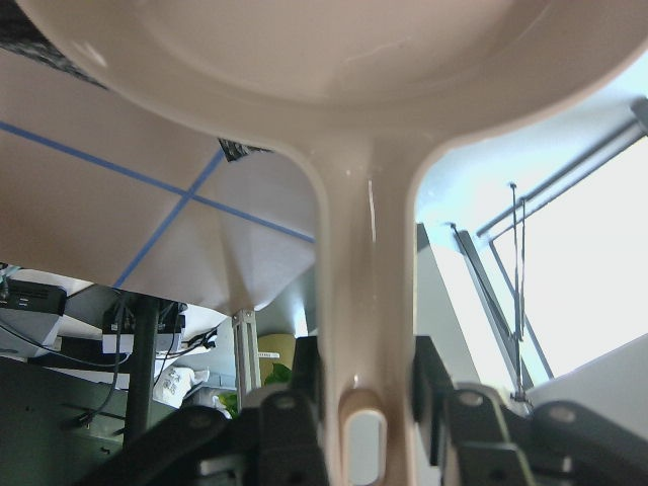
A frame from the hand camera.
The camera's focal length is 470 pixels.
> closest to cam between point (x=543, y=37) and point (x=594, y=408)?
point (x=543, y=37)
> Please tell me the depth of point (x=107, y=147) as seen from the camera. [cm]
50.5
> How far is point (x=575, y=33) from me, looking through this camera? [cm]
15.9
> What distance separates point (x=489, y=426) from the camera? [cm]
9.5
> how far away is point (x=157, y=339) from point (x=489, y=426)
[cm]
83.7
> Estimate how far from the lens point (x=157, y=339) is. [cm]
84.6
